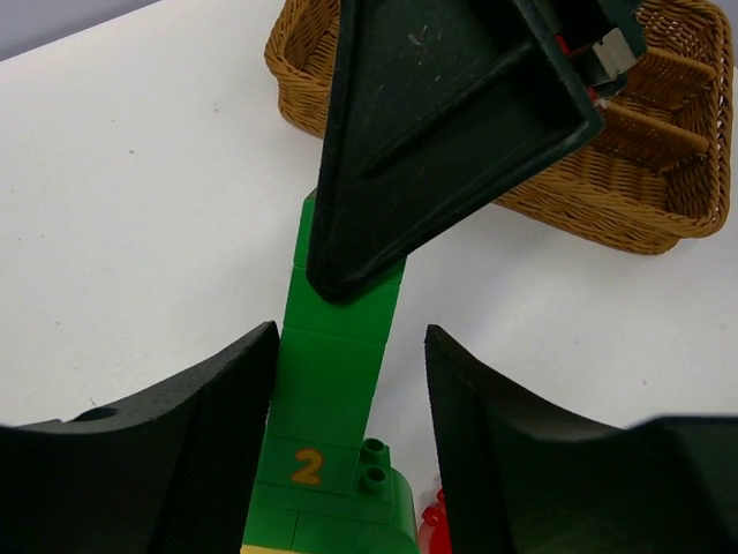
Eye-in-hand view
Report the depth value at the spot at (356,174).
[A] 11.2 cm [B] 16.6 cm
A
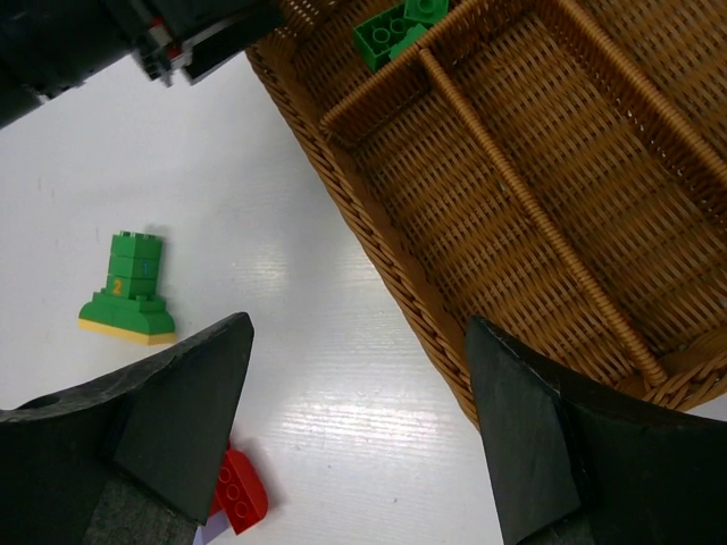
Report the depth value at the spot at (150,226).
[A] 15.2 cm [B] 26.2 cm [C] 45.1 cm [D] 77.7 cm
C
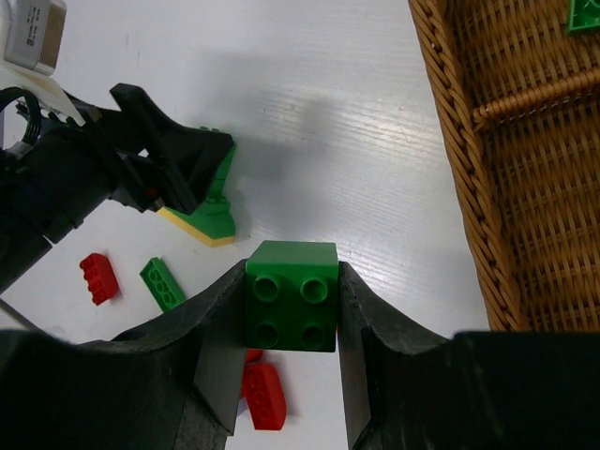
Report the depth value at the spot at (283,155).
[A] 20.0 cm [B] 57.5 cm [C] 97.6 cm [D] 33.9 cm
D
